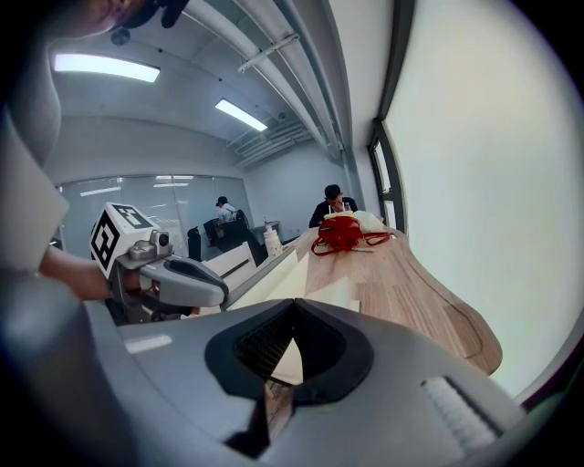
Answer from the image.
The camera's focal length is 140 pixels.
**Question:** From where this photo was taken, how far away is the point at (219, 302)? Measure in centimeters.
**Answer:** Approx. 13.6 cm.

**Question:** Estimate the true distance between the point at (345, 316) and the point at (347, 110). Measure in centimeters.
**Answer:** Approx. 194.9 cm.

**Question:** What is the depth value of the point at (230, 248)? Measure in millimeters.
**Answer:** Approx. 1191 mm.

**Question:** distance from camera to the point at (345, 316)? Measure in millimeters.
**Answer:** Approx. 67 mm.

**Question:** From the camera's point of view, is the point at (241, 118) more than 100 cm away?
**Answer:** Yes.

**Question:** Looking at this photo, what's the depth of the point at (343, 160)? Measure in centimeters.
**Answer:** Approx. 271.7 cm.

